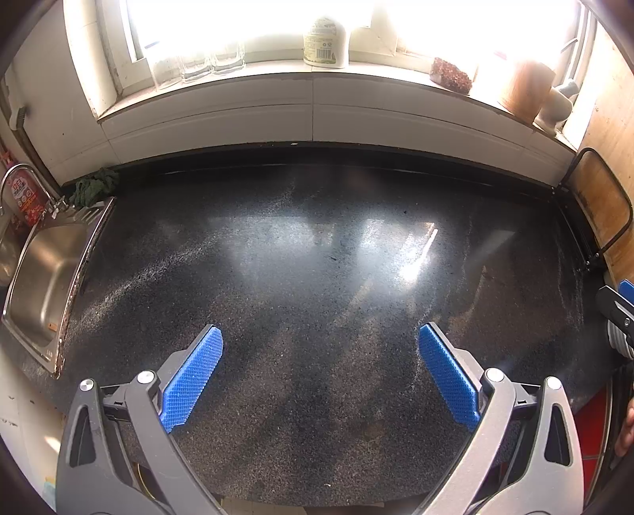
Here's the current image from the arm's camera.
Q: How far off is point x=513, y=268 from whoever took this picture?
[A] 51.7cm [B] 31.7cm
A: [B]
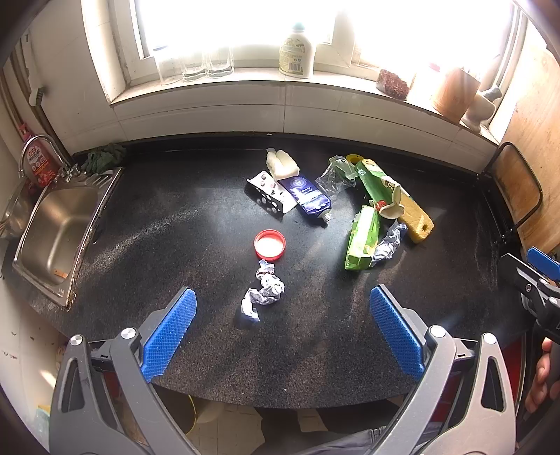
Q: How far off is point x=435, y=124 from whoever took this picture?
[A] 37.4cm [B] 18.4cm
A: [A]
